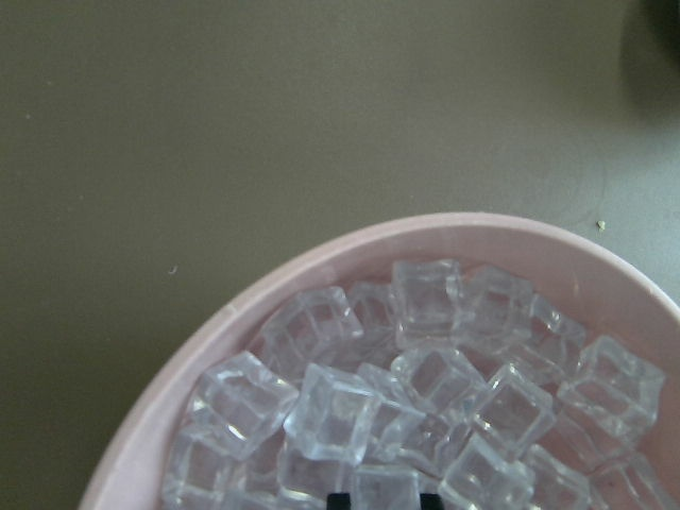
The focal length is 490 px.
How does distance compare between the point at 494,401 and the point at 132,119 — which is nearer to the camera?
the point at 494,401

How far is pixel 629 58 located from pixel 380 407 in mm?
253

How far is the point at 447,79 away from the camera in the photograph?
247 millimetres

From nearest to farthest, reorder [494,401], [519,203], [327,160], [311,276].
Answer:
[311,276]
[494,401]
[327,160]
[519,203]

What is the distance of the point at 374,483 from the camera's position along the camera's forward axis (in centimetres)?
15.8

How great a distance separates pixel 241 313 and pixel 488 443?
10.5 cm

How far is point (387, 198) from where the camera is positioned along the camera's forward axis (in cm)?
23.3

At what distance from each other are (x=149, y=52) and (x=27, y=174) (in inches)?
2.76

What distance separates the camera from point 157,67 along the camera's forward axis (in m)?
0.208

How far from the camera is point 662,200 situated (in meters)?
0.280

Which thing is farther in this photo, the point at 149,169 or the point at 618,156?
the point at 618,156

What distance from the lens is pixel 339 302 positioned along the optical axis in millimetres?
162

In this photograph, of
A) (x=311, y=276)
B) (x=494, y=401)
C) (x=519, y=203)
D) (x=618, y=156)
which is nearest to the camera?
(x=311, y=276)

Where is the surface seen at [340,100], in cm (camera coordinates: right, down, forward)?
(0.0, -7.2, 23.0)

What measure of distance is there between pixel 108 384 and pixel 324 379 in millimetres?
92

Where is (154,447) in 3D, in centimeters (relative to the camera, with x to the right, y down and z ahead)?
(-5.0, 5.2, 13.1)

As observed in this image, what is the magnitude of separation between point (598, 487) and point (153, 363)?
6.87 inches

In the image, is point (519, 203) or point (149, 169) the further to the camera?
point (519, 203)

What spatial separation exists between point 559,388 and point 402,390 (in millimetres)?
56

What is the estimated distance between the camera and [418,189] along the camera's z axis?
23.8 cm

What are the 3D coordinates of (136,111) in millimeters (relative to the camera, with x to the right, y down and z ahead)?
(-85, -59, 204)

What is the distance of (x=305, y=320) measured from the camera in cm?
16.3

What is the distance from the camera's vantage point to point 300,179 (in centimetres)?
22.2
